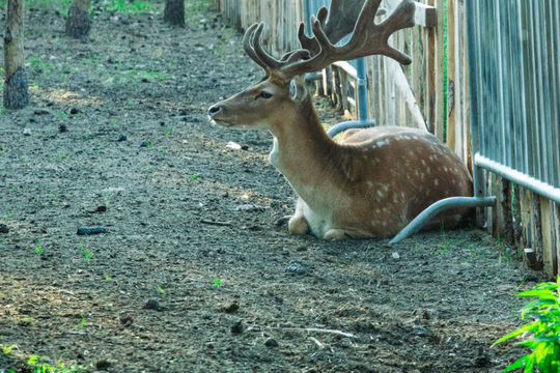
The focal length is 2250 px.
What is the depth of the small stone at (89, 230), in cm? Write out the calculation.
Edge pixels: (76, 231), (107, 230)
Physical span ~ 18.8 cm
Apparent span = sqrt((107 - 76)**2 + (231 - 230)**2) = 31 px
Depth = focal length * physical span / apparent span = 2250 * 18.8 / 31 = 1364.5 cm
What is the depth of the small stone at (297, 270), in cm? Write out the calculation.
Edge pixels: (285, 269), (309, 270)
Physical span ~ 13.4 cm
Apparent span = sqrt((309 - 285)**2 + (270 - 269)**2) = 24 px
Depth = focal length * physical span / apparent span = 2250 * 13.4 / 24 = 1256.2 cm
